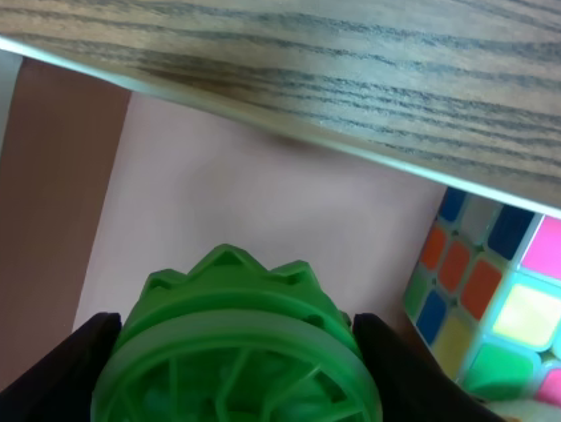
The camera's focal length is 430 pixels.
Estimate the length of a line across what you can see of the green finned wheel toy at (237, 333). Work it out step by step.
Actual size ≈ 4.2 cm
Edges: (120, 333), (351, 333)
Apparent size = 351 - 120 = 231 px
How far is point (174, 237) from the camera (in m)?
0.180
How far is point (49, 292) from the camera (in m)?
0.150
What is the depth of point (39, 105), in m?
0.107
